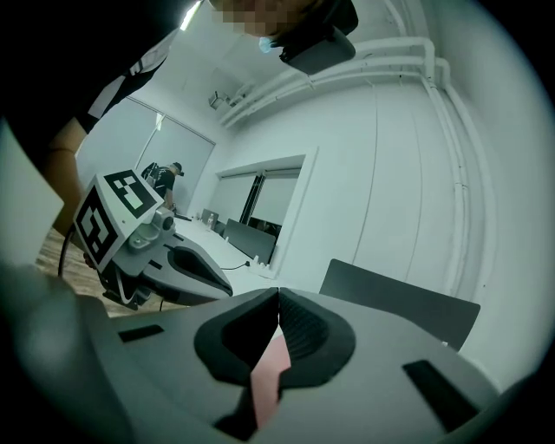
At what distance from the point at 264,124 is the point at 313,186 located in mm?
1539

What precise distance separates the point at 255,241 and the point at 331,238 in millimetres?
590

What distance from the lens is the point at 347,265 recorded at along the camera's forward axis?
23.19 inches

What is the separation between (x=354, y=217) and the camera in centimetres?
72.9

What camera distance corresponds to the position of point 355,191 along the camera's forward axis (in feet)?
2.472

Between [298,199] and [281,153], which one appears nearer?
[298,199]

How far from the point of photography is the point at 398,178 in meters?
0.599

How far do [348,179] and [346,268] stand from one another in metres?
0.576

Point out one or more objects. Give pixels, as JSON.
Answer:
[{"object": "mat", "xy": [270, 369]}, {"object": "person", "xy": [173, 180]}]

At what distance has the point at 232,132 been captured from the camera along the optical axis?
2.344 m

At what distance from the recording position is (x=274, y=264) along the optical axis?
0.965 meters

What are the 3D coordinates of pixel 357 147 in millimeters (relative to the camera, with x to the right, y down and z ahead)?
(563, -540, 799)

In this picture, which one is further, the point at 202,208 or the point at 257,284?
the point at 202,208

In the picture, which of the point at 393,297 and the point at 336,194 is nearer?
the point at 393,297

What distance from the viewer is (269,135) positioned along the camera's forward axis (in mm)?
1567

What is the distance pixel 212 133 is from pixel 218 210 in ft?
5.086

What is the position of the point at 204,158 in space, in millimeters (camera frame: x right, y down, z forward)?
(-1440, -1210, 2141)

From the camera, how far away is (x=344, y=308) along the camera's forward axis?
0.065 metres
